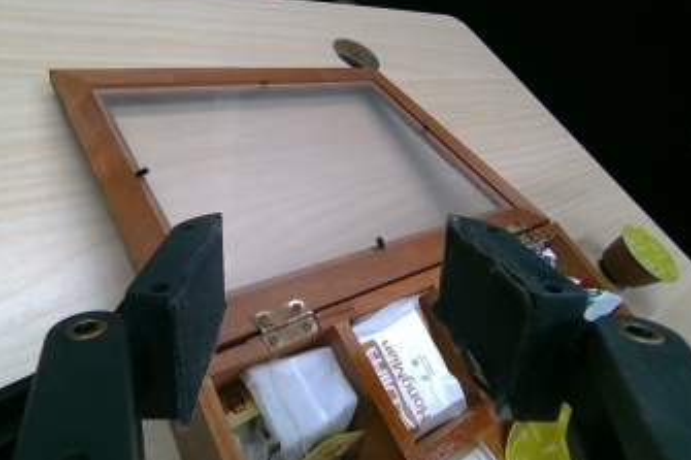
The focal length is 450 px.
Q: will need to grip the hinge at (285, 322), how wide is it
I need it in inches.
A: Roughly 0.5 in
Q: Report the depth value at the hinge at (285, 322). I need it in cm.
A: Roughly 17.5 cm
